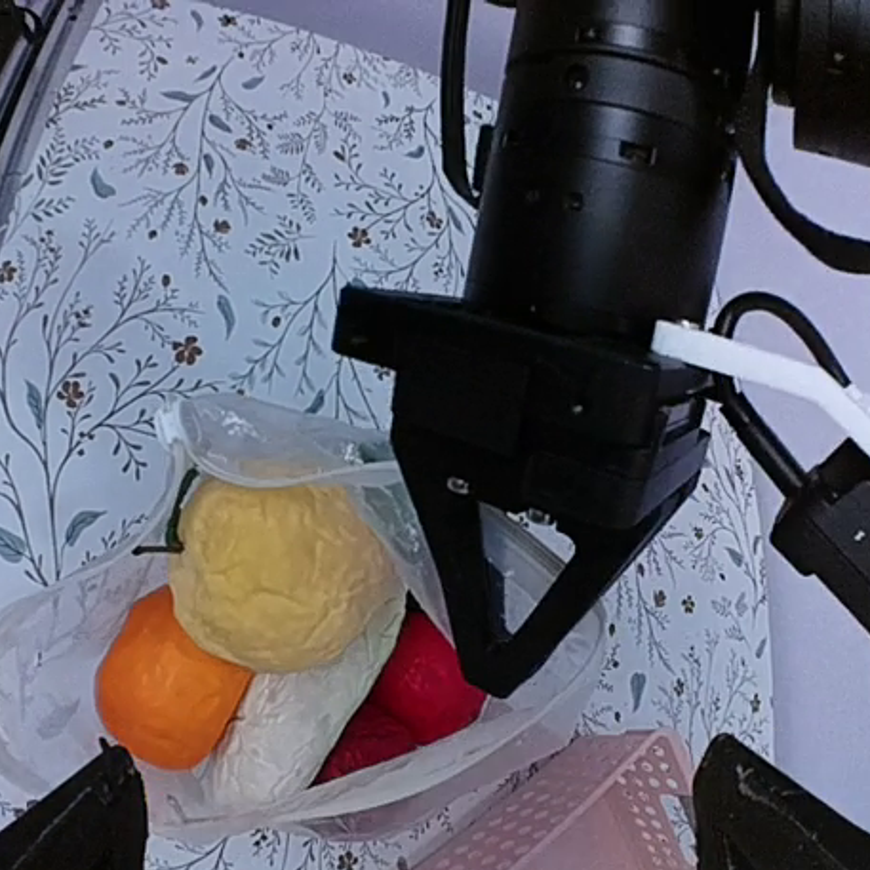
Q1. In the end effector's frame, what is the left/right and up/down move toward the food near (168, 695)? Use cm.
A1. 9 cm left, 8 cm down

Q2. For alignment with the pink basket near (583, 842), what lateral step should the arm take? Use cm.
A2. 13 cm right

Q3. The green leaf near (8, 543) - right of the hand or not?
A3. No

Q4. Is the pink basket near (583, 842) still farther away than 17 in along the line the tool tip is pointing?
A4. No

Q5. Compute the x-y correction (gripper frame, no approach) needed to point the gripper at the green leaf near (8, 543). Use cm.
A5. 22 cm left, 8 cm down

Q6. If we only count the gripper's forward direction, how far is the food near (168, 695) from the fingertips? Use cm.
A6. Around 9 cm

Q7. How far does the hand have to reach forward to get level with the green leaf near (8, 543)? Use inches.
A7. Around 7 in

